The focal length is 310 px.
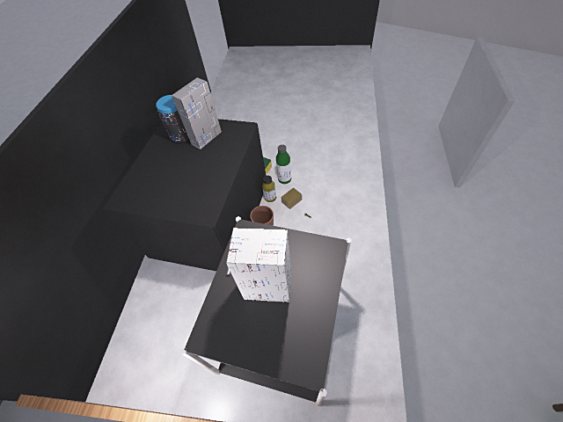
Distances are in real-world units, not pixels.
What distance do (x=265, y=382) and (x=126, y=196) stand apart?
2.010ft

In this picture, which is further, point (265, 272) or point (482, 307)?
point (482, 307)

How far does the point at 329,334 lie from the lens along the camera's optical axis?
1.942 feet

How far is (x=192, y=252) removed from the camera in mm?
914

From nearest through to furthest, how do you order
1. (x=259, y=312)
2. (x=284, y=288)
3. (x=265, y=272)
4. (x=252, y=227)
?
(x=265, y=272)
(x=284, y=288)
(x=259, y=312)
(x=252, y=227)

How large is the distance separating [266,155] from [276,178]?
137mm

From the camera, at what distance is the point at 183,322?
90.9cm

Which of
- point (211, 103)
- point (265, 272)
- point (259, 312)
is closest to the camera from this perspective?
point (265, 272)

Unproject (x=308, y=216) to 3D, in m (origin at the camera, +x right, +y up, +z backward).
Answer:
(0.095, -0.020, -1.089)

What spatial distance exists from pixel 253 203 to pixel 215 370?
51.8cm

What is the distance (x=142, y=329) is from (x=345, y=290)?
0.610 meters

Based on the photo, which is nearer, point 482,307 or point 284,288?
point 284,288

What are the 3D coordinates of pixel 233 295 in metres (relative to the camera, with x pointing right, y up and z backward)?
(-0.101, -0.179, -0.649)

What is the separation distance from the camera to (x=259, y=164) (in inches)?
41.83

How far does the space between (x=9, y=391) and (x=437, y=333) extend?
65.30 inches

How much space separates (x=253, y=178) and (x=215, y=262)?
29.7 centimetres

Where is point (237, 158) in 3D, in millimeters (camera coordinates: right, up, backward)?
(-127, 150, -884)

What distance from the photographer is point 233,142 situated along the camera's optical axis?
923 mm

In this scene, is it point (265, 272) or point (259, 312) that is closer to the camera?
point (265, 272)

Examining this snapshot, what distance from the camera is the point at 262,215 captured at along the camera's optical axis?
3.394 ft

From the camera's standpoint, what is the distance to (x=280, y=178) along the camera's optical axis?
3.830ft

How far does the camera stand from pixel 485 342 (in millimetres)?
1490

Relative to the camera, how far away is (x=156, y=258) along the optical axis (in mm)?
1031
